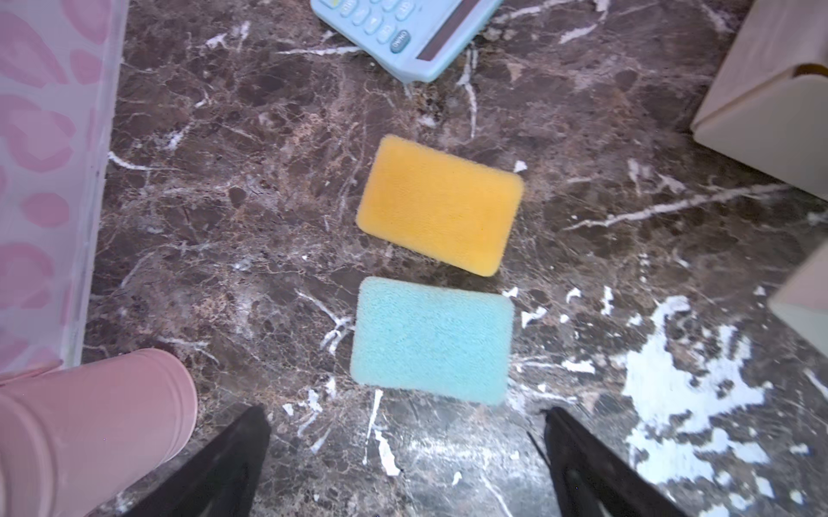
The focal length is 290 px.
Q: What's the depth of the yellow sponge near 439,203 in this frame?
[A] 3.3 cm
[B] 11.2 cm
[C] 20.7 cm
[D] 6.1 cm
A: [C] 20.7 cm
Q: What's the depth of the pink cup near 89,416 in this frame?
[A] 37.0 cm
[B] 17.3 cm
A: [B] 17.3 cm
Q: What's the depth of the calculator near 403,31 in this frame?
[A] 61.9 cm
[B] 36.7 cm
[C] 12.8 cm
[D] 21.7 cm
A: [D] 21.7 cm
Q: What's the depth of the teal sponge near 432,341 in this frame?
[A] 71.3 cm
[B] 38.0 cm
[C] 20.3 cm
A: [C] 20.3 cm
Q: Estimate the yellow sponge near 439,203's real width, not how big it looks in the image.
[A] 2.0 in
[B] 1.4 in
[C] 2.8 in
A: [C] 2.8 in
